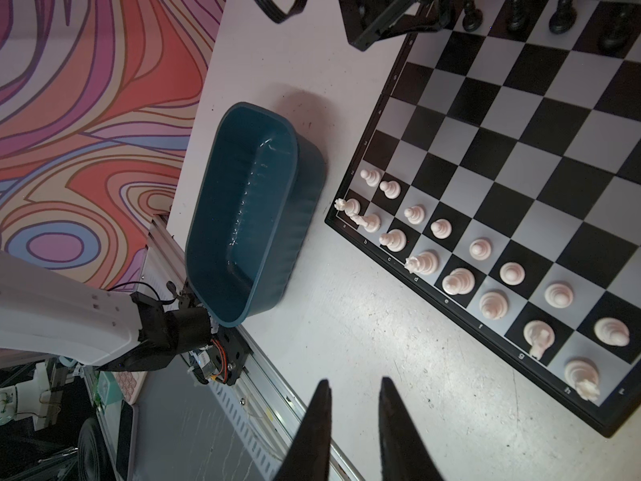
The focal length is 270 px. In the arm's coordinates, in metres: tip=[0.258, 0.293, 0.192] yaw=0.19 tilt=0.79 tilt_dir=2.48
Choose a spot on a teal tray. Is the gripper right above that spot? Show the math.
Teal tray: pixel (248, 209)
Going straight down, the gripper lands at: (455, 318)
Error right in the picture ≈ -0.302 m
Error up in the picture ≈ 0.125 m
Picture right, in the arm's axes = (cos(yaw), sin(yaw)) = (cos(0.19), sin(0.19)) = (0.982, 0.189)
Picture up, in the arm's axes = (-sin(yaw), cos(yaw)) = (-0.189, 0.982)
Move = error right · picture right + error up · picture up = -0.302 · (0.982, 0.189) + 0.125 · (-0.189, 0.982) = (-0.320, 0.066) m
Goal = tip + move = (0.258, 0.293) + (-0.320, 0.066) = (-0.062, 0.359) m
Distance to move = √((-0.320)² + 0.066²) = 0.327 m
Lined up (within 0.02 m)? 0.327 ≥ 0.02, so no
